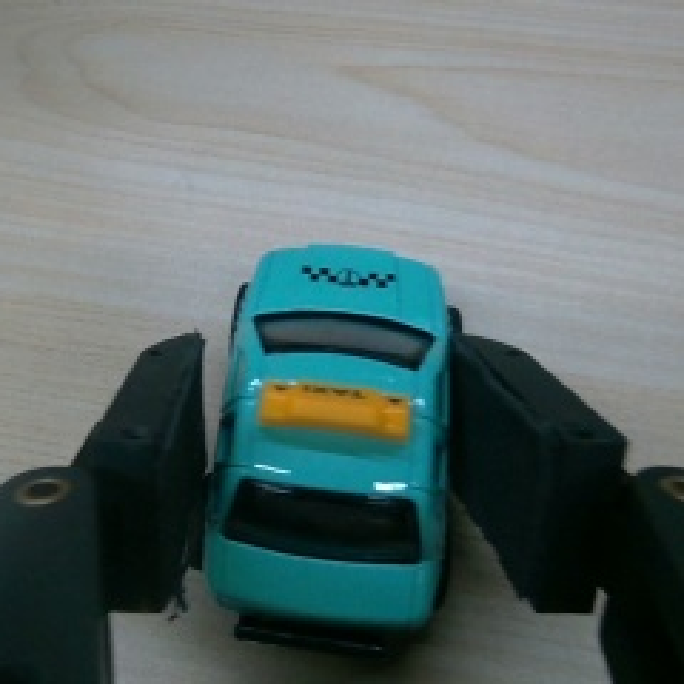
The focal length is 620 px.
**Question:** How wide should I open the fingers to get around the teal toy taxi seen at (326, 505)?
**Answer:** Roughly 31 millimetres

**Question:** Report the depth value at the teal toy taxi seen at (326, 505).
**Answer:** Roughly 80 millimetres

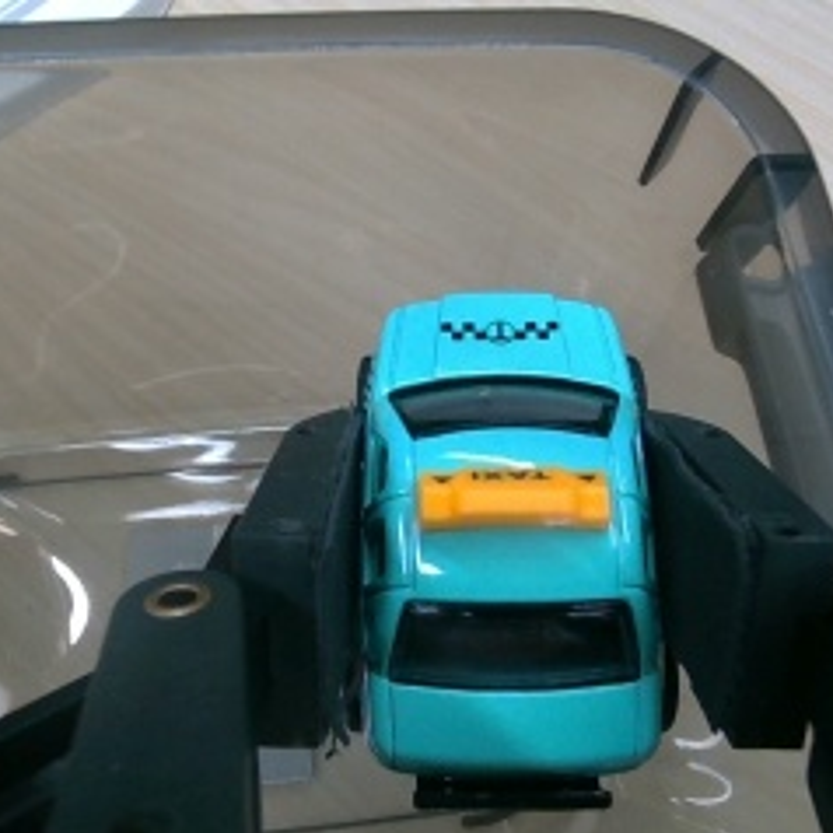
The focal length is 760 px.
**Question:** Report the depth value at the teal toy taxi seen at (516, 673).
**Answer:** Roughly 81 millimetres

